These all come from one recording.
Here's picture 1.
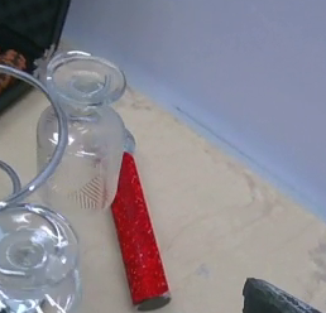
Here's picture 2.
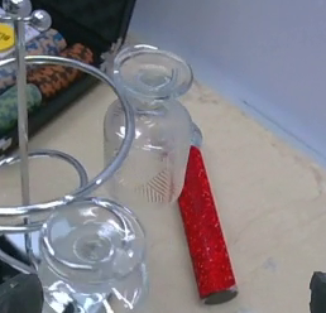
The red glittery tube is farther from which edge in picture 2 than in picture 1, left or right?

Left

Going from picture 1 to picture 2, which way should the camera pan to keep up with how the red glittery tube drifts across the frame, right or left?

Right

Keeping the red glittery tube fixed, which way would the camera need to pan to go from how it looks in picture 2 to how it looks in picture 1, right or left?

Right

